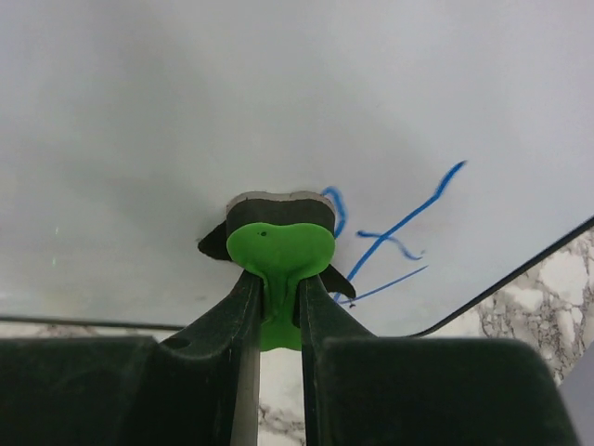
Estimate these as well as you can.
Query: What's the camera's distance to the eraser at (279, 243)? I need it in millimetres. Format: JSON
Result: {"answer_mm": 122}
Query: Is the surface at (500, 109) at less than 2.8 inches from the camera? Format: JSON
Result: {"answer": false}
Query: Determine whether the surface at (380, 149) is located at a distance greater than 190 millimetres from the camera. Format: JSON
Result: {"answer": false}
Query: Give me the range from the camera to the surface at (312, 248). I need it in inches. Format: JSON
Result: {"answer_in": 4.9}
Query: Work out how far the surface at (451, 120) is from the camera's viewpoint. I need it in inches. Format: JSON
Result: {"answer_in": 5.0}
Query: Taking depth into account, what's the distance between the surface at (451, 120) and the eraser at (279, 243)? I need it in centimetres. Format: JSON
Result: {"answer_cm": 7.4}
